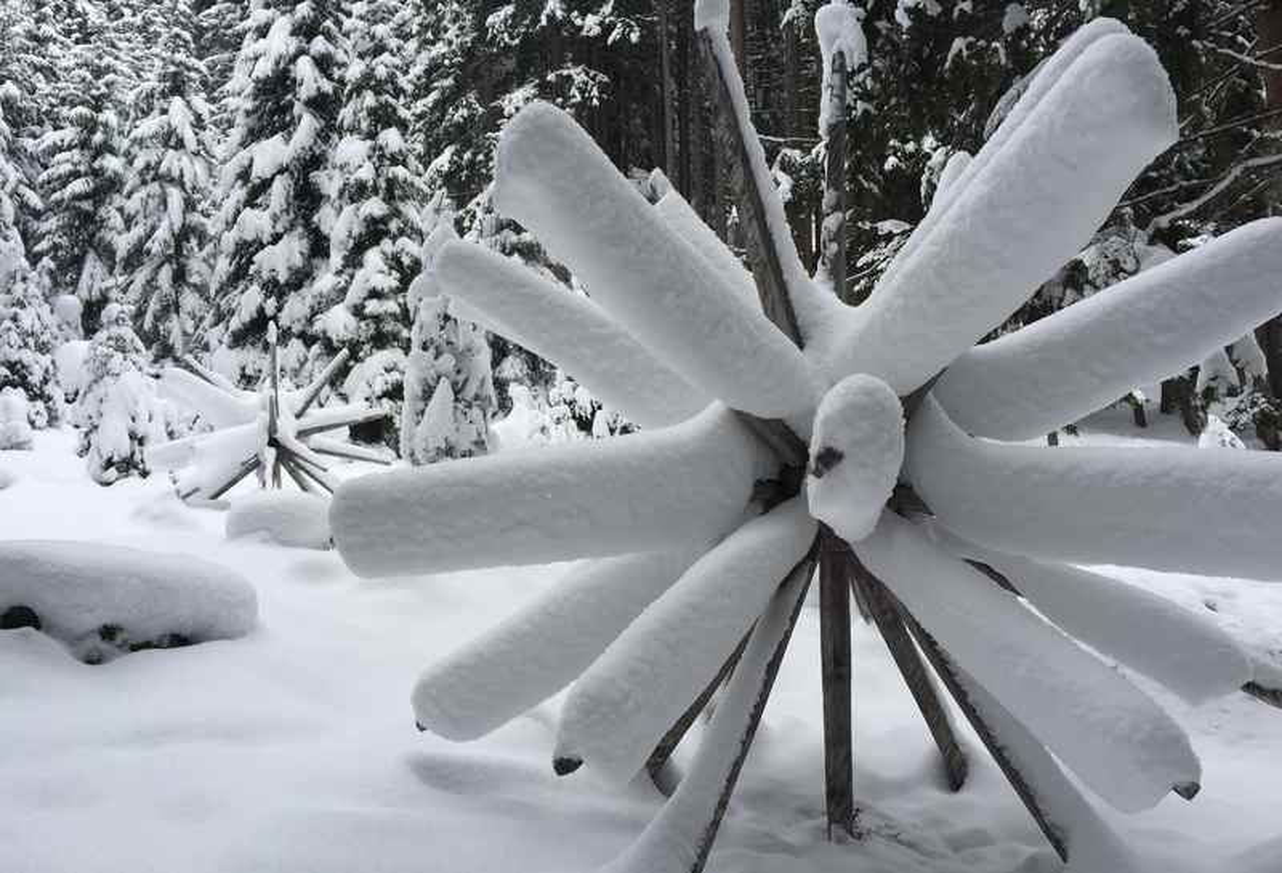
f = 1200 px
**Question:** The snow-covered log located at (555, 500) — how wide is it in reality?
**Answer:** That'd be about 0.27 meters.

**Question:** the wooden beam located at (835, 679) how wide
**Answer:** Roughly 0.07 meters.

